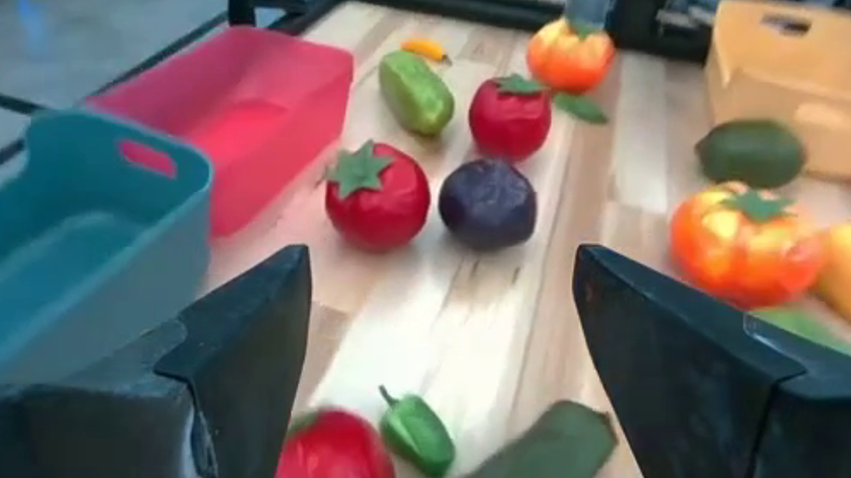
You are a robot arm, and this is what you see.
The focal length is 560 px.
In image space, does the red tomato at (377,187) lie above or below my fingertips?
above

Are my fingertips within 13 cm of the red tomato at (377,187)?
no

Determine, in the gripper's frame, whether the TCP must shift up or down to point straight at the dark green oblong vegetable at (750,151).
down

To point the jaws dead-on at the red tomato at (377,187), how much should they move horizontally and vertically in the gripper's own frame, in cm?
left by 2.0 cm, down by 6.3 cm

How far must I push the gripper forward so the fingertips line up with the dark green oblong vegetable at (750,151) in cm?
30.9 cm

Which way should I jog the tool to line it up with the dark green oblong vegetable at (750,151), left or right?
right

